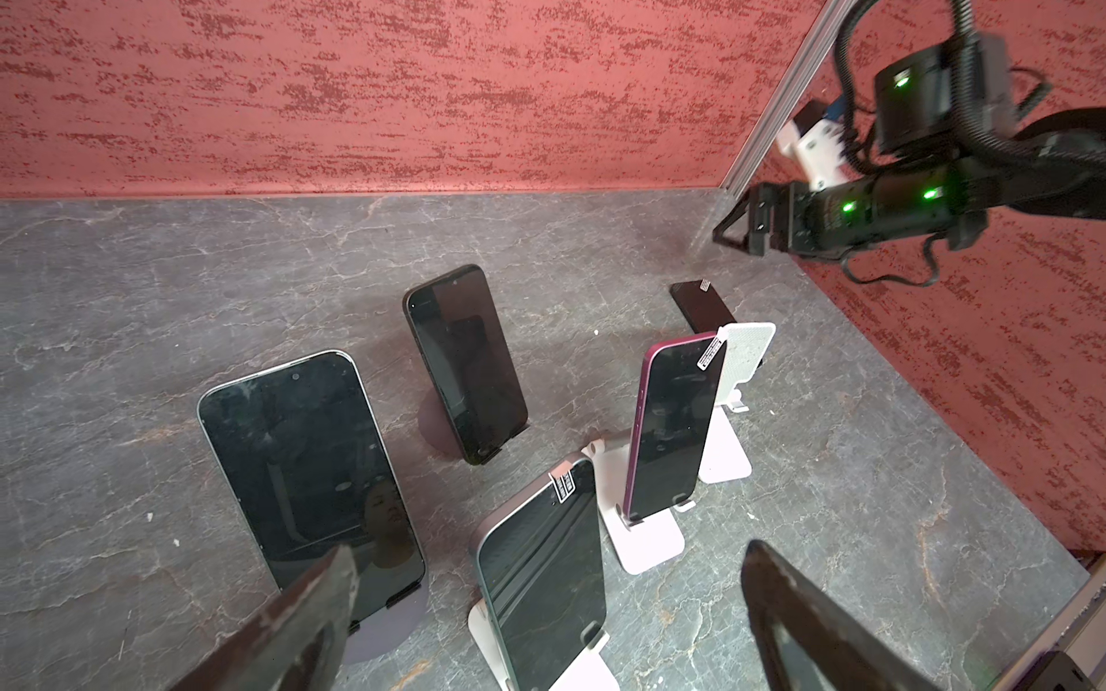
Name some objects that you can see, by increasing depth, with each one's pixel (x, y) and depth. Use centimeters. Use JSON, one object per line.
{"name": "black smartphone", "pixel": [537, 557], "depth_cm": 19.2}
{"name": "black smartphone", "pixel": [298, 444], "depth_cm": 20.4}
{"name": "pink smartphone", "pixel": [678, 384], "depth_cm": 27.4}
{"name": "black smartphone", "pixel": [453, 319], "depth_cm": 29.7}
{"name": "white phone stand", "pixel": [657, 539], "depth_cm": 35.1}
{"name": "purple phone stand", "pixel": [434, 424], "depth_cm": 37.0}
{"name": "white phone stand", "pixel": [724, 459], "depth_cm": 42.0}
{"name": "black smartphone", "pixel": [699, 302], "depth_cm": 55.7}

